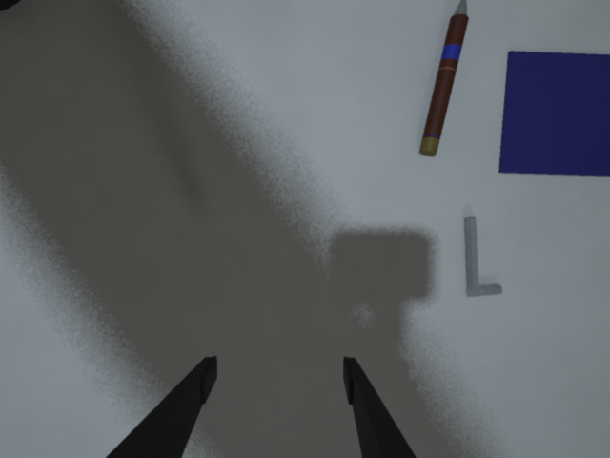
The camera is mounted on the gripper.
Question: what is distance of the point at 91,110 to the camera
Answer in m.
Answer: About 0.191 meters from the camera.

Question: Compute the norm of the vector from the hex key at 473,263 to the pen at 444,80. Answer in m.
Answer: About 0.110 meters, straight-line.

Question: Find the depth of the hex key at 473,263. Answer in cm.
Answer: I'd estimate 19.7 centimeters.

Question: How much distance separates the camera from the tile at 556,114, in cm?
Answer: Estimated at 19.4 centimeters.

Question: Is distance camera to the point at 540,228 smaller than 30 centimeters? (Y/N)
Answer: Y

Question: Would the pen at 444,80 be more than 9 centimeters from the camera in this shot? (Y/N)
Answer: Y

